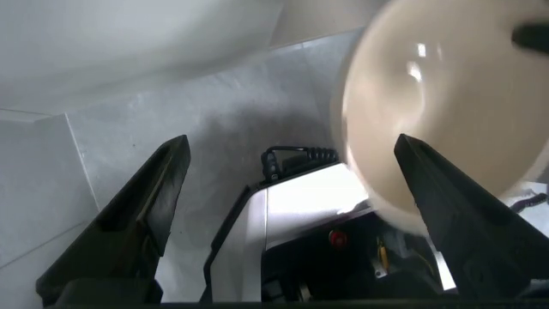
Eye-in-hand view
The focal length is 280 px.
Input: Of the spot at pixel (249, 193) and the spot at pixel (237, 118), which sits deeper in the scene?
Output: The spot at pixel (237, 118)
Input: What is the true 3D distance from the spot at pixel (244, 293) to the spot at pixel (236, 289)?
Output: Roughly 1.6 centimetres
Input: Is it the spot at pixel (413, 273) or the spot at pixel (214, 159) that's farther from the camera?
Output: The spot at pixel (214, 159)
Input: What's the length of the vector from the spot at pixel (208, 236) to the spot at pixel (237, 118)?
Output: Roughly 28.5 centimetres
